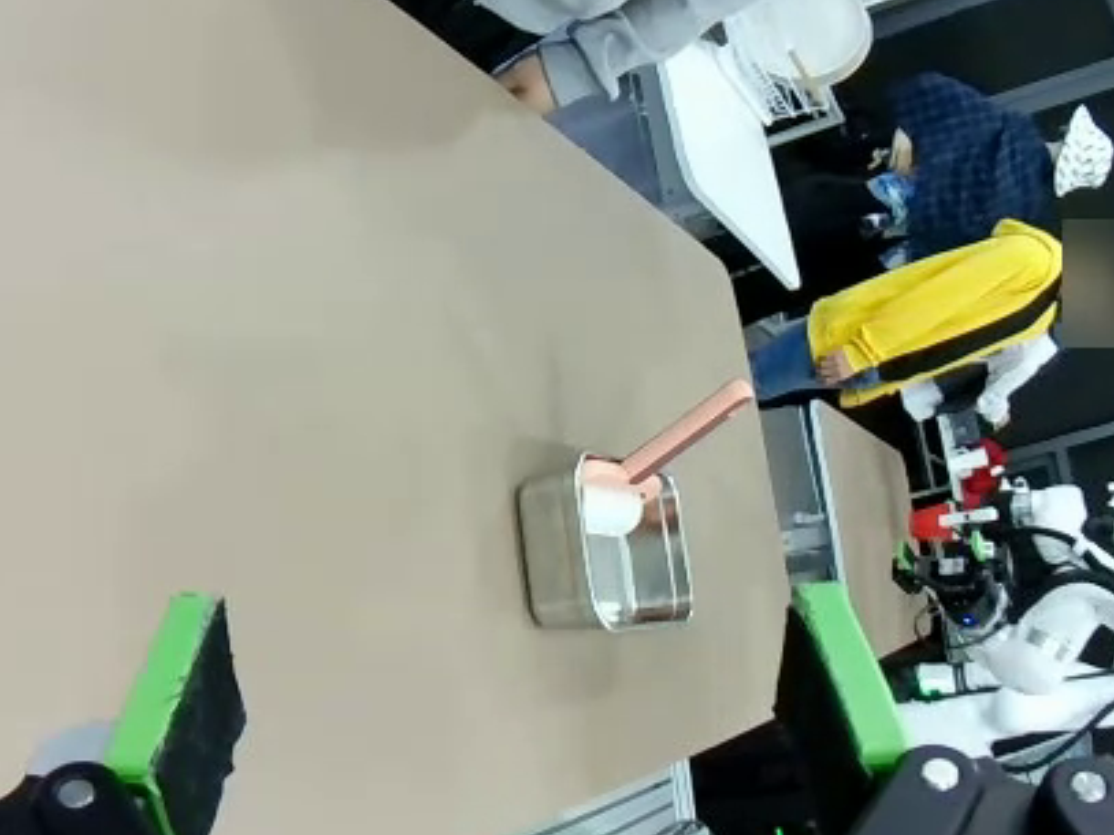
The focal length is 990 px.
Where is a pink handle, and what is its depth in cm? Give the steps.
Location: (732, 392)
Edge pixels: (624, 477), (749, 383)
Span in pixels = sqrt((749 - 624)^2 + (477 - 383)^2) = 156 px
Actual span ≈ 11.2 cm
Depth = focal length * actual span / span in pixels = 990 * 11.2 / 156 = 71.1 cm
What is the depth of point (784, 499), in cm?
209.2
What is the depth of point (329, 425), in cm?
54.1
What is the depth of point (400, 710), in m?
0.522
